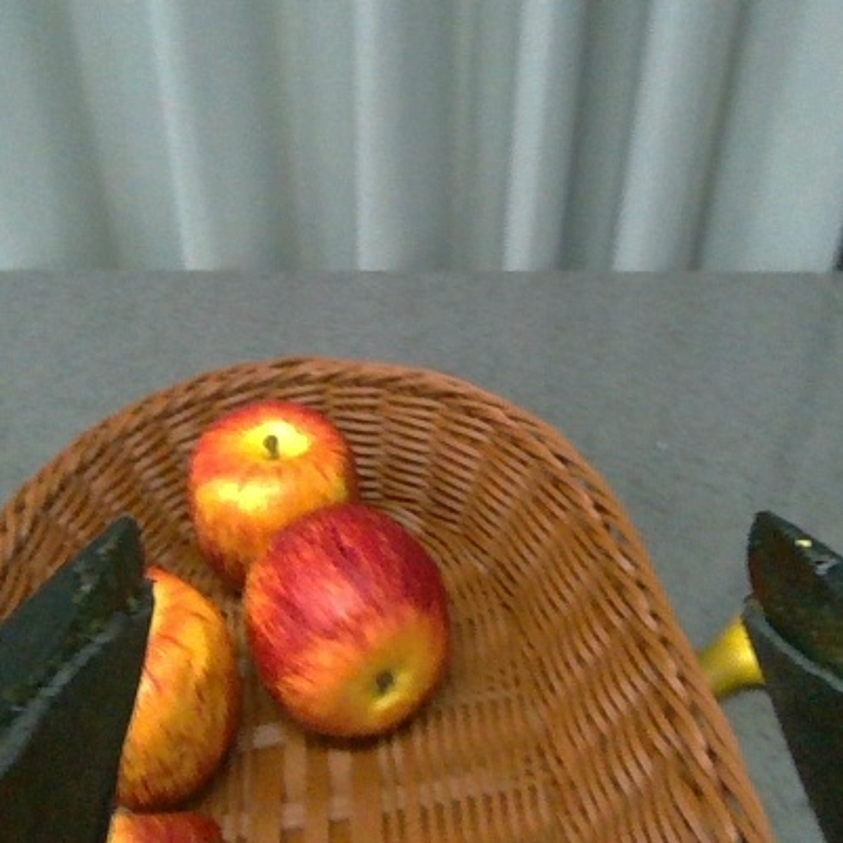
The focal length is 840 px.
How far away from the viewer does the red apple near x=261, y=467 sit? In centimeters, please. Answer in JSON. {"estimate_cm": 31.4}
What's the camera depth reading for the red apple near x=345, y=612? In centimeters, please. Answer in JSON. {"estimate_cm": 26.3}
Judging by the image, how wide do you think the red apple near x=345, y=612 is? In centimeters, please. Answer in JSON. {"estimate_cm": 7.3}
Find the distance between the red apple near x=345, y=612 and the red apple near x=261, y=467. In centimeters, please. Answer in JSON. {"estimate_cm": 7.1}
